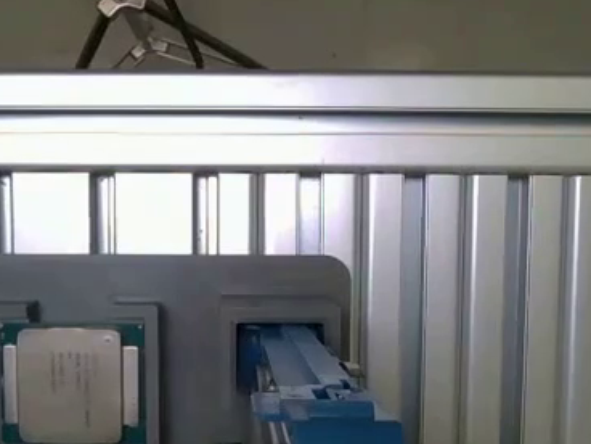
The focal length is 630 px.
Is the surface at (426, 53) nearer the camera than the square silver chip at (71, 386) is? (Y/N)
N
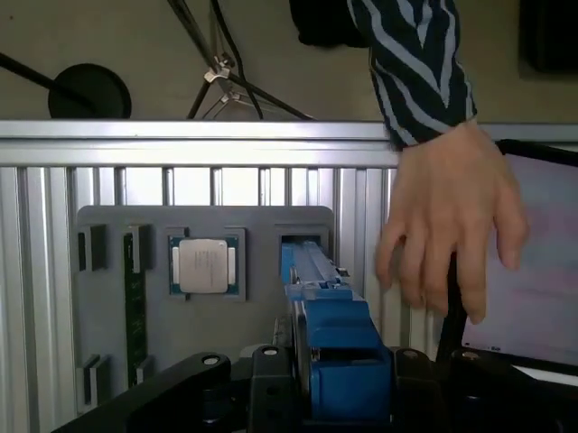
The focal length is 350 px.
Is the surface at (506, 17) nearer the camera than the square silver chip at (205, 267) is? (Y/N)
N
